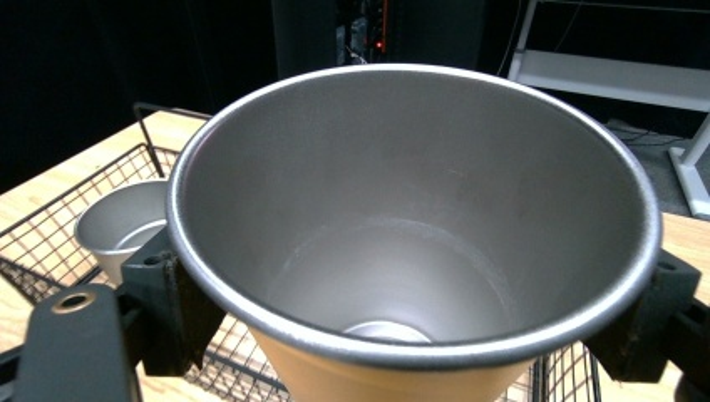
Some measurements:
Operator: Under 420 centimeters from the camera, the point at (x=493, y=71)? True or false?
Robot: true
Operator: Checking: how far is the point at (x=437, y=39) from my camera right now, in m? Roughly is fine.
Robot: Depth: 1.55 meters.
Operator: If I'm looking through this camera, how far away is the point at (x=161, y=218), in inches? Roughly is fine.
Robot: I'd estimate 11 inches.
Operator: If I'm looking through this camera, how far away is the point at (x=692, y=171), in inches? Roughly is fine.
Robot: Roughly 54 inches from the viewpoint.
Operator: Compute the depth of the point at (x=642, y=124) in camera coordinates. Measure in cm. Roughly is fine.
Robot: About 173 centimeters from the camera.
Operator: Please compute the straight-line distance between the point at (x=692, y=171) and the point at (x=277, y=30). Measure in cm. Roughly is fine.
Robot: Roughly 171 centimeters in a straight line.
